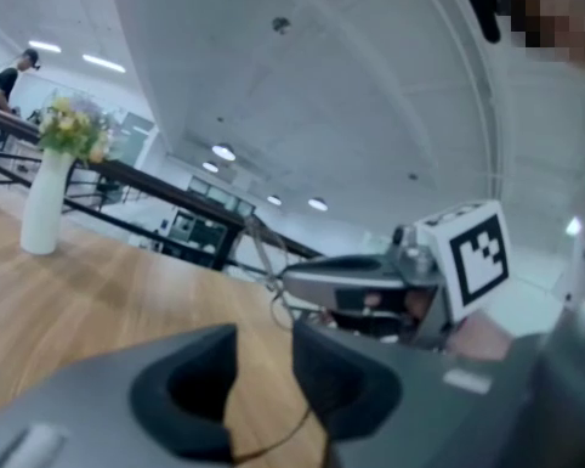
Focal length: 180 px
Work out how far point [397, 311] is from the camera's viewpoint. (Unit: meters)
0.133 m
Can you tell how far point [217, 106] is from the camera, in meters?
3.351 m
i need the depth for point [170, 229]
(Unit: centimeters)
510.4 cm
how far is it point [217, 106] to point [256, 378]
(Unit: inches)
182.9 in
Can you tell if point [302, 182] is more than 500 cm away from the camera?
Yes
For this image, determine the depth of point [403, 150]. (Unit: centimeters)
333.3 cm
